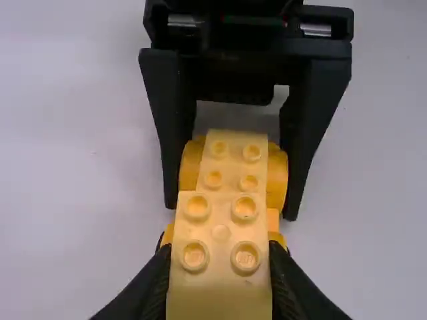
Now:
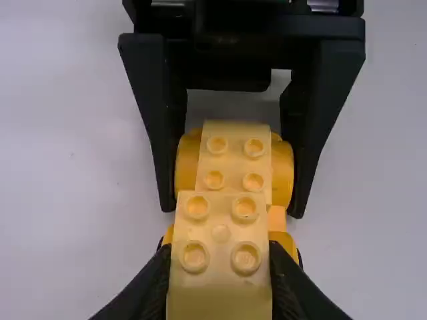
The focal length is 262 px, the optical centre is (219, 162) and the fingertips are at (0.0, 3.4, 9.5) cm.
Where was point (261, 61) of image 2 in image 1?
[261, 76]
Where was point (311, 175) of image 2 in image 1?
[303, 180]
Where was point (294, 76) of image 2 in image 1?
[291, 91]
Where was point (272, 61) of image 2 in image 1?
[270, 76]
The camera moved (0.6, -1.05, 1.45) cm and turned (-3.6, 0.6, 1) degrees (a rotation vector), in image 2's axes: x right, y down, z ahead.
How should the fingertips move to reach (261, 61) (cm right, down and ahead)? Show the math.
Match in image 1: (261, 76)
Lens distortion: too large to triangulate
Depth by eye ≈ 12.7 cm
Right of the camera = (x − centre x) × depth ÷ focal length = (261 − 219) × 12.7 ÷ 262 = 2.0 cm
Down from the camera = (y − centre y) × depth ÷ focal length = (61 − 162) × 12.7 ÷ 262 = -4.9 cm
Offset = (right, down, depth) − fingertips = (2.0, -4.9, 12.7) − (0.0, 3.4, 9.5) = (2.0, -8.3, 3.2) cm
Between the fingers? no
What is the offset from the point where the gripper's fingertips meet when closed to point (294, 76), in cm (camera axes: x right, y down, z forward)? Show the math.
Match in image 1: (291, 91)
Lens distortion: small
Without the rotation = (291, 91) rotated by (3.6, -0.6, -1) degrees = (288, 72)
Parallax in x = 288 − 294 = -6 px, too small to triangulate
Depth by eye ≈ 13.3 cm
Right of the camera = (x − centre x) × depth ÷ focal length = (294 − 219) × 13.3 ÷ 262 = 3.8 cm
Down from the camera = (y − centre y) × depth ÷ focal length = (76 − 162) × 13.3 ÷ 262 = -4.4 cm
Offset = (right, down, depth) − fingertips = (3.8, -4.4, 13.3) − (0.0, 3.4, 9.5) = (3.8, -7.8, 3.8) cm
Between the fingers? no
